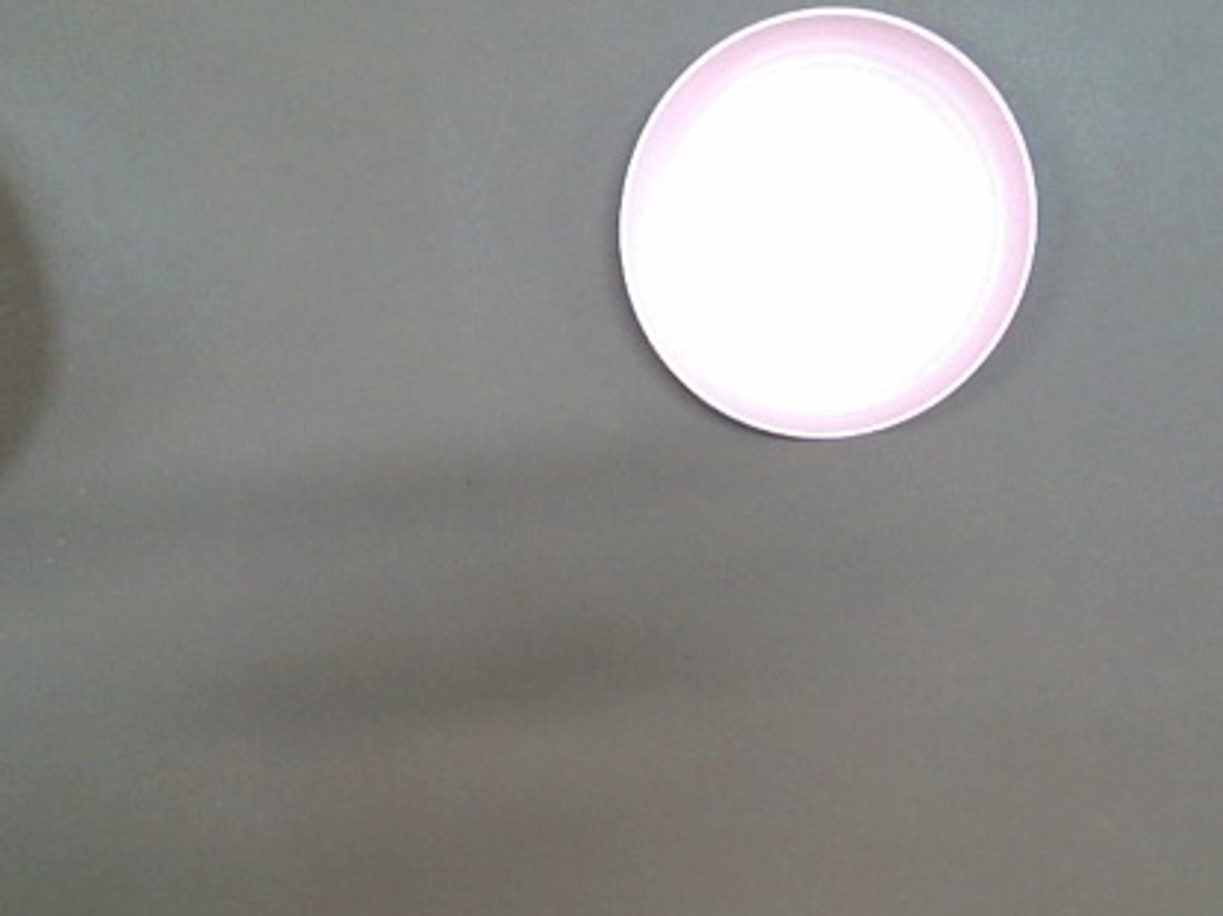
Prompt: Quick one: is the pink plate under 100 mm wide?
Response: no

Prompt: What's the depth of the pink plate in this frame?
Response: 550 mm, roughly.

